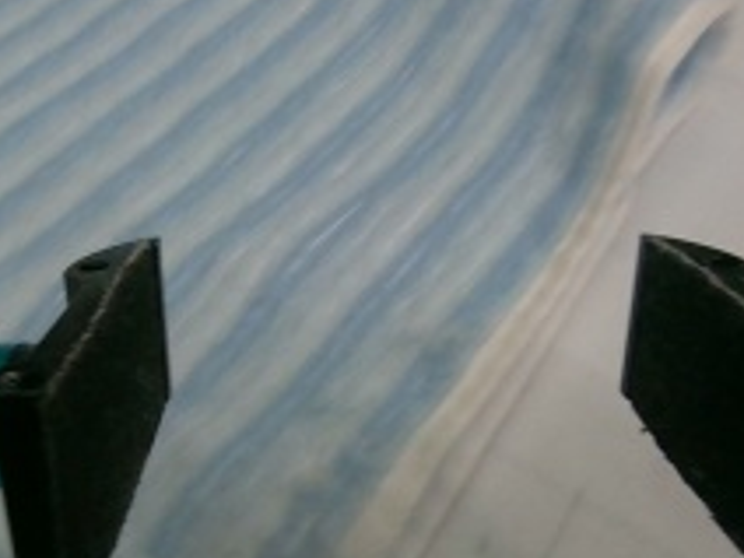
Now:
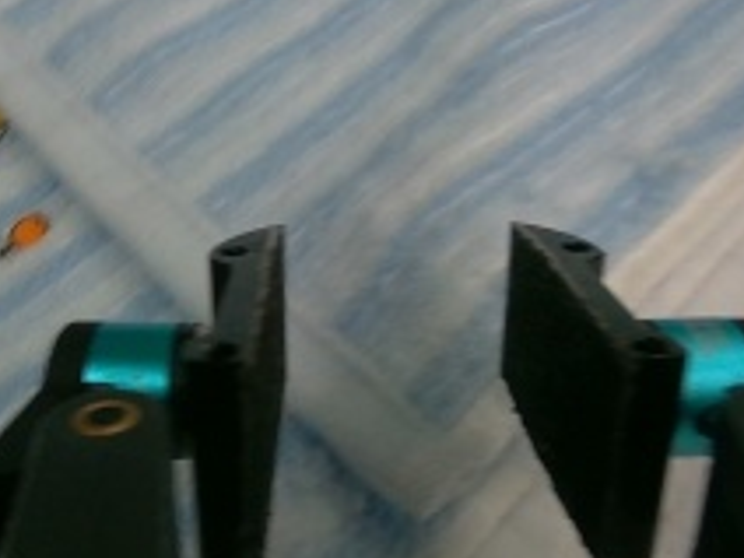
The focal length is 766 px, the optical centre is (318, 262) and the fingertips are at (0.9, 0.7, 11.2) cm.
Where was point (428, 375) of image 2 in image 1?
out of view
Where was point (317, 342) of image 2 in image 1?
out of view
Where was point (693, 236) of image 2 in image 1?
[472, 405]
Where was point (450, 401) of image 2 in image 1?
out of view
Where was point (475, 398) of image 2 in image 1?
out of view
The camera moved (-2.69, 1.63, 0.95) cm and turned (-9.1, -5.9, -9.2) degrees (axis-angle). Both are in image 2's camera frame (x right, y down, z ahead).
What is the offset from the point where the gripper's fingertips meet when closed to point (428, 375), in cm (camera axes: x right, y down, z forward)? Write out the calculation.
Match in image 1: out of view, so can't triangulate
Estimated depth: about 13.0 cm
Right of the camera = (x - centre x) * depth / focal length = (428 - 318) * 13.0 / 766 = 1.9 cm
Down from the camera = (y - centre y) * depth / focal length = (375 - 262) * 13.0 / 766 = 1.9 cm
Offset = (right, down, depth) - fingertips = (1.9, 1.9, 13.0) - (0.9, 0.7, 11.2) = (1.0, 1.2, 1.8) cm
Between the fingers? maybe
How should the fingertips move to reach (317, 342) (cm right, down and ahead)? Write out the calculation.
Match in image 1: out of view, so can't triangulate
Estimated depth: about 13.4 cm
Right of the camera = (x - centre x) * depth / focal length = (317 - 318) * 13.4 / 766 = 0.0 cm
Down from the camera = (y - centre y) * depth / focal length = (342 - 262) * 13.4 / 766 = 1.4 cm
Offset = (right, down, depth) - fingertips = (0.0, 1.4, 13.4) - (0.9, 0.7, 11.2) = (-0.9, 0.7, 2.2) cm
Between the fingers? no
